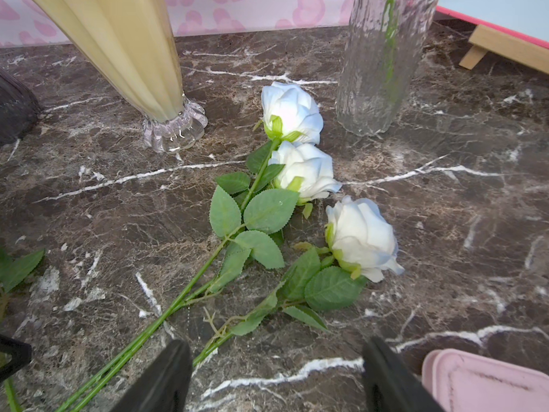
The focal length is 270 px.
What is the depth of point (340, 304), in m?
0.248
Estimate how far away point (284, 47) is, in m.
0.453
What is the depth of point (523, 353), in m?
0.226
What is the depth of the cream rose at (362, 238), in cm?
23.2
